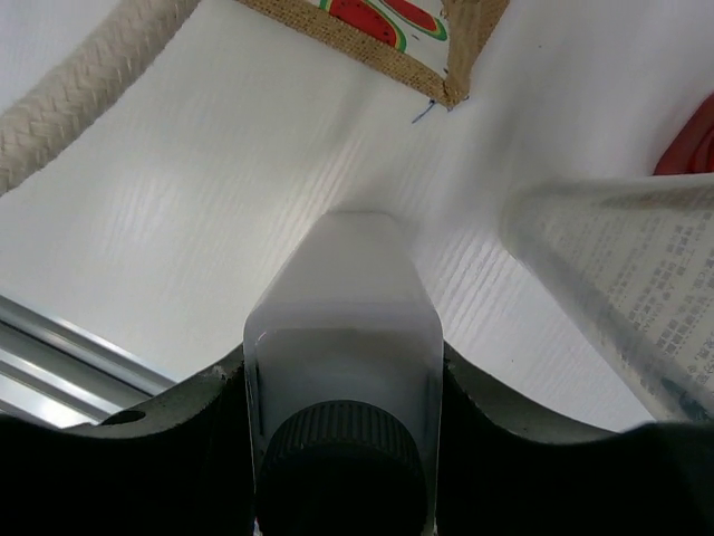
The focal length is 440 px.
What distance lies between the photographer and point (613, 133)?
0.228 metres

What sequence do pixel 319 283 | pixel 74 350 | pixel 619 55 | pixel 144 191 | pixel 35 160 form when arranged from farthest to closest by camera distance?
1. pixel 74 350
2. pixel 144 191
3. pixel 619 55
4. pixel 319 283
5. pixel 35 160

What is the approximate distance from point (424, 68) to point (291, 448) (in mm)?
206

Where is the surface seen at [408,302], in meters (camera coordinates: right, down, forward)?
(0.012, 0.007, 0.100)

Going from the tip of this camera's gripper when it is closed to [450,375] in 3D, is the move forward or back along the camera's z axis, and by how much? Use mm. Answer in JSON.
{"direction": "back", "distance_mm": 50}

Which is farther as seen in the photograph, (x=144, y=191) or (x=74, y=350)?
(x=74, y=350)

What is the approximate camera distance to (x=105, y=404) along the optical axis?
0.996ft

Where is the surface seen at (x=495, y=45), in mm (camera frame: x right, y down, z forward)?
(72, -116, 223)

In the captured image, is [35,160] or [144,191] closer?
[35,160]

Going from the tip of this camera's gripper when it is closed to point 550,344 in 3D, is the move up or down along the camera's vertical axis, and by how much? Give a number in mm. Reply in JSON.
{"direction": "down", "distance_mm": 24}

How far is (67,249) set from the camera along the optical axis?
27.7 centimetres

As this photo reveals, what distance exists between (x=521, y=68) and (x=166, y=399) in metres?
0.226

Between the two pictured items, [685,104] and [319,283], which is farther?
[685,104]

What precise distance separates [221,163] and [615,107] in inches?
8.50

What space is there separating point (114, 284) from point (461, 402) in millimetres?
264

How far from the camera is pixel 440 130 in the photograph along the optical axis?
0.775 ft

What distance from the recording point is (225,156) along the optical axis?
25.2 cm

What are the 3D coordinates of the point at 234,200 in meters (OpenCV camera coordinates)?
(-0.072, -0.042, 0.258)

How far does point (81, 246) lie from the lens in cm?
27.6

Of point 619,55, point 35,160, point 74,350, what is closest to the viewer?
point 35,160

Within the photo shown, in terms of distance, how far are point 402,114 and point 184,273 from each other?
163 mm

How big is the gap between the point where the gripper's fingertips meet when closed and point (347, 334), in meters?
0.054

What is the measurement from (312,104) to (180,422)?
20.6 cm

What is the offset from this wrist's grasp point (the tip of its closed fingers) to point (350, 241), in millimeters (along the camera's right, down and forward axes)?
(1, -32, 21)

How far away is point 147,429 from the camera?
0.213 feet

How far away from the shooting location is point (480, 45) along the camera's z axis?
0.728 ft

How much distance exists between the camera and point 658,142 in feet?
0.743
